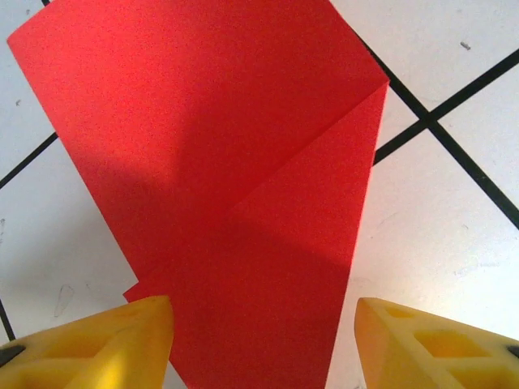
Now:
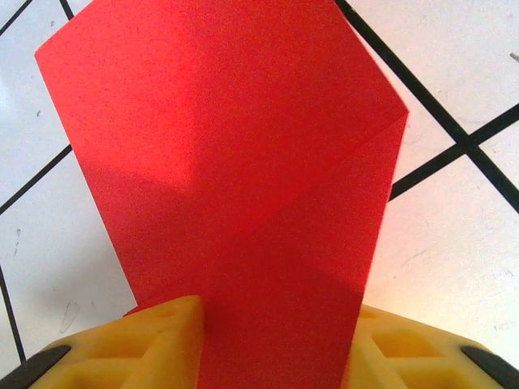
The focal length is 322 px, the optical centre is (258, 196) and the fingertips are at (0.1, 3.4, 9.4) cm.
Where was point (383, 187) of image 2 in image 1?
[367, 153]
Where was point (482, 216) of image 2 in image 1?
[443, 180]
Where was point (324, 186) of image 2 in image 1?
[310, 159]
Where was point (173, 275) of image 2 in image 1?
[166, 252]
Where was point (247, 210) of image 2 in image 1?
[233, 184]
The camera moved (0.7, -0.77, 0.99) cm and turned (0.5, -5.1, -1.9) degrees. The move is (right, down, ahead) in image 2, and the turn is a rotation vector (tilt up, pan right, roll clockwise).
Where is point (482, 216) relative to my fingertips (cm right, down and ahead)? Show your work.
In image 1: (443, 180)
Lens distortion: small
With the camera's turn undone = (443, 180) rotated by (-0.5, 5.1, 1.9) degrees = (484, 189)
Shift in y = 189 - 216 = -27 px
Pixels from centre = 189 - 196 = -7 px
Depth = (focal length · move down - pixels from centre · move ahead) / shift = (322 · (-0.77) - (-7) · 0.99) / (-27) = (-247.94 - (-6.93)) / (-27) = -241.01 / (-27) = 8.9 cm
Right of the camera = (x - centre x) · depth / focal length = (482 - 258) · 8.9 / 322 = 6.2 cm
Down from the camera = (y - centre y) · depth / focal length = (216 - 196) · 8.9 / 322 = 0.6 cm
From the fingertips = (right, down, depth) - fingertips = (6.2, 0.6, 8.9) - (0.1, 3.4, 9.4) = (6.1, -2.8, -0.5) cm
Between the fingers? no
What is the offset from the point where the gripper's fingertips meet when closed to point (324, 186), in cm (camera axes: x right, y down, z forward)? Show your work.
In image 1: (310, 159)
Lens distortion: small
With the camera's turn undone = (310, 159) rotated by (-0.5, 5.1, 1.9) degrees = (341, 163)
Shift in y = 163 - 186 = -23 px
Pixels from centre = 163 - 196 = -33 px
Depth = (focal length · move down - pixels from centre · move ahead) / shift = (322 · (-0.77) - (-33) · 0.99) / (-23) = (-247.94 - (-32.67)) / (-23) = -215.27 / (-23) = 9.4 cm
Right of the camera = (x - centre x) · depth / focal length = (324 - 258) · 9.4 / 322 = 1.9 cm
Down from the camera = (y - centre y) · depth / focal length = (186 - 196) · 9.4 / 322 = -0.3 cm
From the fingertips = (right, down, depth) - fingertips = (1.9, -0.3, 9.4) - (0.1, 3.4, 9.4) = (1.8, -3.7, 0.0) cm
Between the fingers? no
